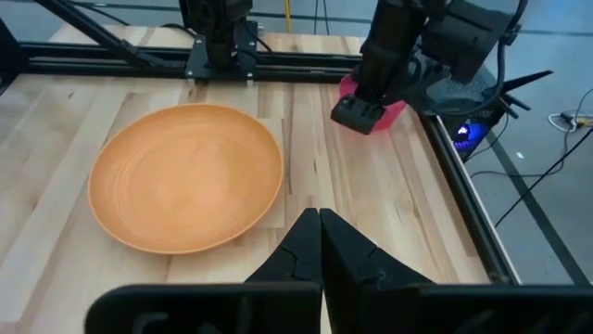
Query: Teleop here, how wide is the plate at (186, 175) so I can set the jaws, in centimeters? Number only.
Result: 24.3
Query: I want to know how far the plate at (186, 175) is from the camera. I need it in centimeters. Number only.
Result: 42.2
